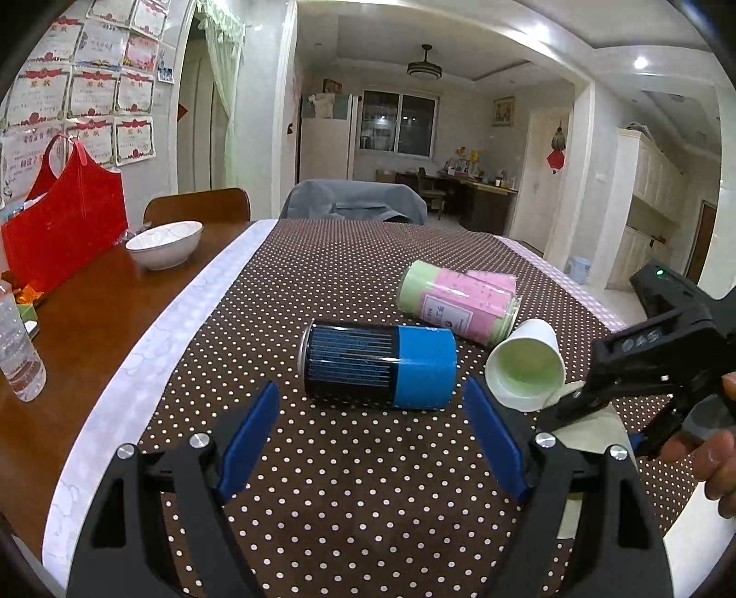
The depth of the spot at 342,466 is 17.1 cm.
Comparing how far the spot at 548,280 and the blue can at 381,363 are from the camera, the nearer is the blue can at 381,363.
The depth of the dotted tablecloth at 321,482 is 15.8 cm.
